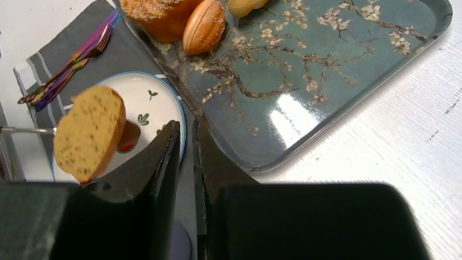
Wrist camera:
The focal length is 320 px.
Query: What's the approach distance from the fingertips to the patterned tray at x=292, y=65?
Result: 7.8 in.
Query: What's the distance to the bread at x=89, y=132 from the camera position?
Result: 15.2 in.
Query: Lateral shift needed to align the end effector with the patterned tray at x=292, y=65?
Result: Right 4.7 in.
